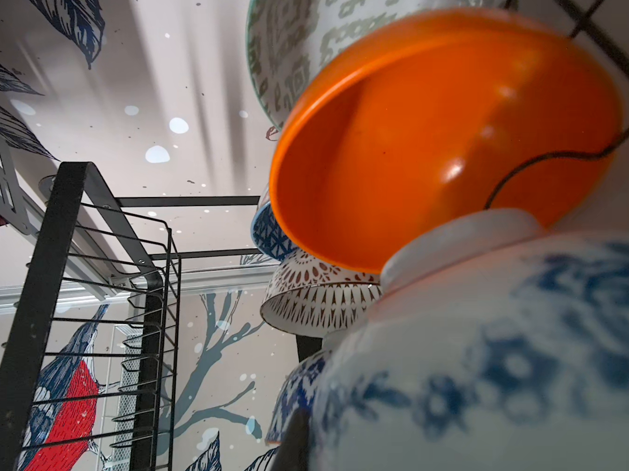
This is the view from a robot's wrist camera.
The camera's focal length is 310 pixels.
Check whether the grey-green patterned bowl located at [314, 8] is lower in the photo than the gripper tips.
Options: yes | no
no

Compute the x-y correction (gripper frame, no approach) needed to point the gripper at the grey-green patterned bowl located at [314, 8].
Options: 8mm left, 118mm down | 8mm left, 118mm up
8mm left, 118mm up

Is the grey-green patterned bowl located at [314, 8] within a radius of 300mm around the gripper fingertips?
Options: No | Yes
Yes

